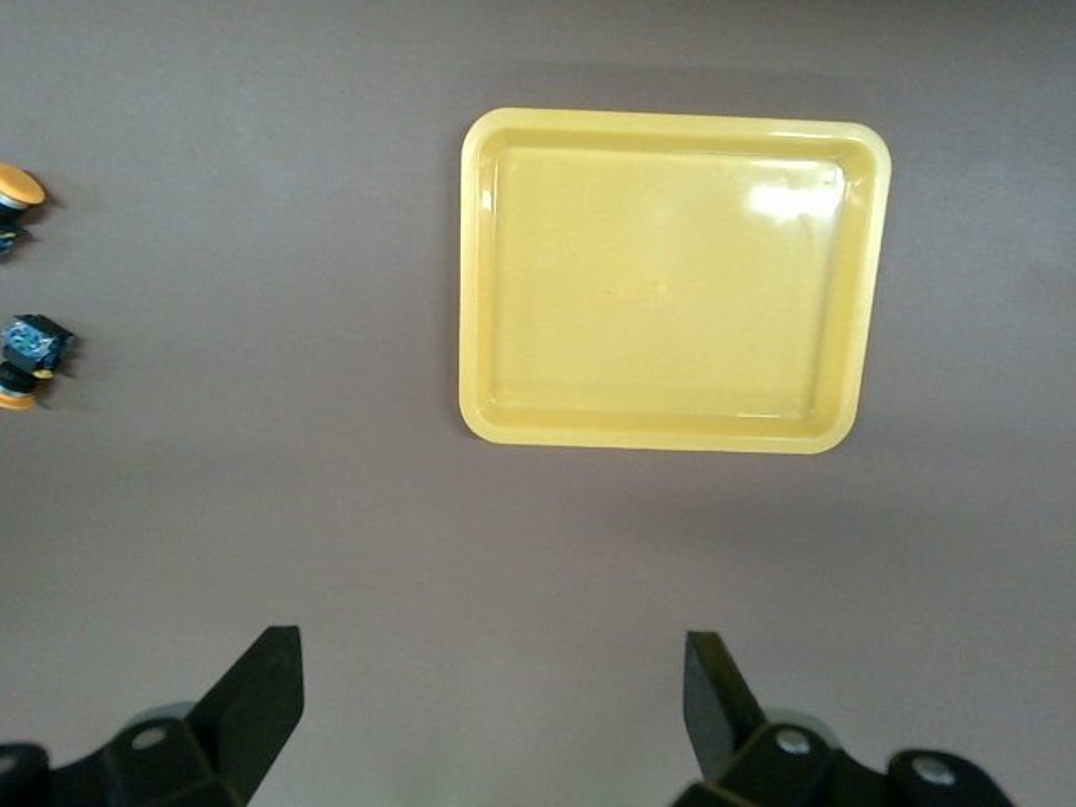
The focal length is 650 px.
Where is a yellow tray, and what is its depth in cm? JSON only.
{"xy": [666, 269], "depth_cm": 54.8}
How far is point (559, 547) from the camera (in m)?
0.601
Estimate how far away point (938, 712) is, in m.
0.639
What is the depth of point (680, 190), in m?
0.534
